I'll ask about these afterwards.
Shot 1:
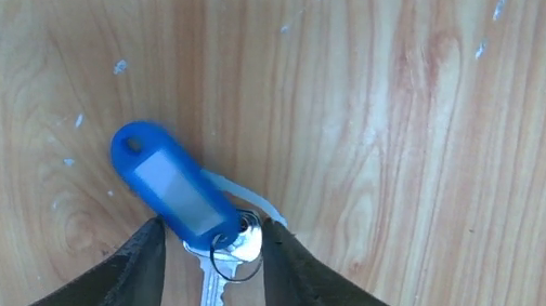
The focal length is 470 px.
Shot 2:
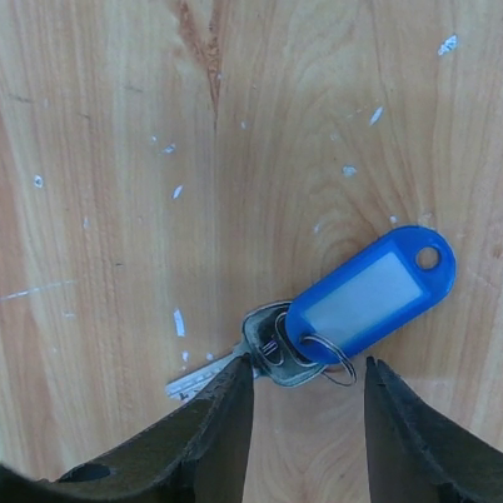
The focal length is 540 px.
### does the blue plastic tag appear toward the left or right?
Right

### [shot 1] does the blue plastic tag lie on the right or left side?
Left

